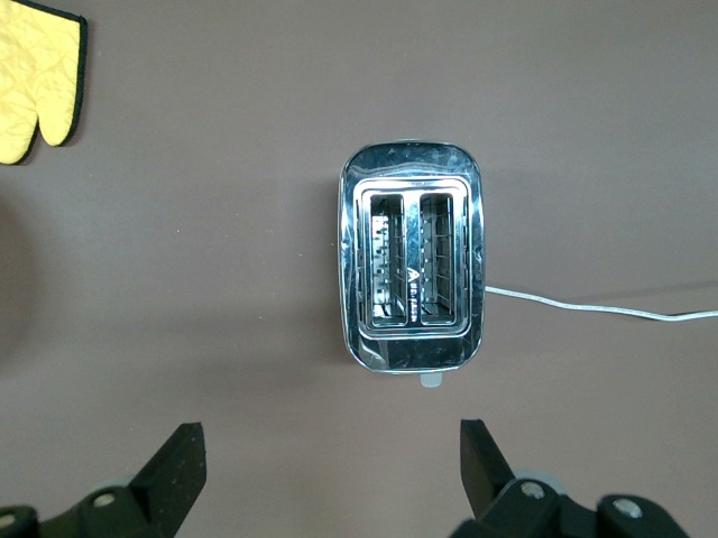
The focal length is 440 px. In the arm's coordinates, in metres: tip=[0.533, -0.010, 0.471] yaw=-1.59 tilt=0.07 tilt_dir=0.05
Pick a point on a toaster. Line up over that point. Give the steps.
Toaster: pixel (413, 268)
Spot straight below the gripper: (350, 313)
Offset right in the picture ≈ 0.067 m
Offset up in the picture ≈ 0.046 m
Picture right, in the arm's axes = (cos(yaw), sin(yaw)) = (cos(-1.59), sin(-1.59)) = (-0.019, -1.000)
Picture up, in the arm's axes = (-sin(yaw), cos(yaw)) = (1.000, -0.019)
Move = offset right × picture right + offset up × picture up = 0.067 × (-0.019, -1.000) + 0.046 × (1.000, -0.019) = (0.045, -0.068) m
Target = tip + move = (0.533, -0.010) + (0.045, -0.068) = (0.578, -0.078) m
Length of the move = √(0.045² + (-0.068)²) = 0.082 m
Lined up before moving (within 0.02 m)? 0.082 ≥ 0.02, so no
